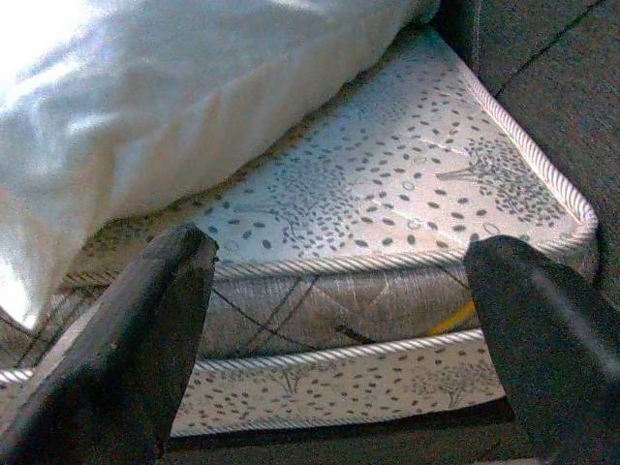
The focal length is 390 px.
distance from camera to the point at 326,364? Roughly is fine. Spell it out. Twenty-eight centimetres.
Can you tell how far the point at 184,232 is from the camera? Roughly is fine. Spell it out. Nine centimetres.
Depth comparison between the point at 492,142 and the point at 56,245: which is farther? The point at 492,142.
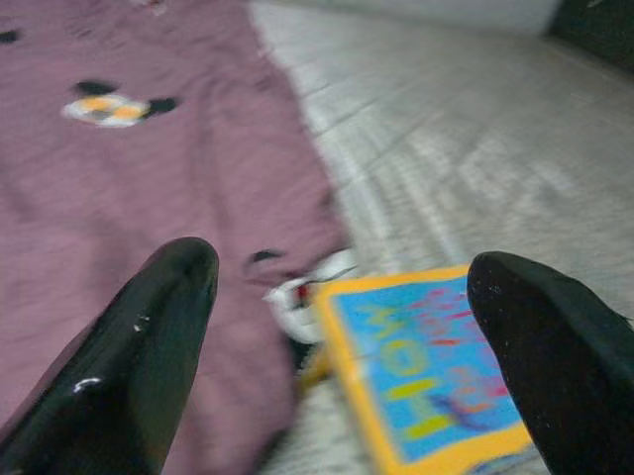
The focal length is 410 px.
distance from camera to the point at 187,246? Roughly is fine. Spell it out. Nine centimetres.
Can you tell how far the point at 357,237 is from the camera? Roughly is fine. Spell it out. Forty-three centimetres.
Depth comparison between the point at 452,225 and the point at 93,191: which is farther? The point at 452,225.
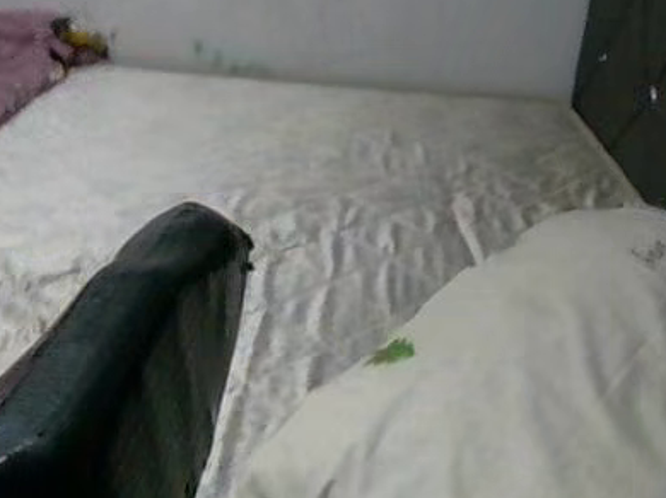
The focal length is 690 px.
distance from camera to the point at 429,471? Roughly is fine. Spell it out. Forty-six centimetres.
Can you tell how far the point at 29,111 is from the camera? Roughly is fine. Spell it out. One hundred thirty-three centimetres.
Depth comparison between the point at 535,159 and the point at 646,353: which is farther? The point at 535,159.
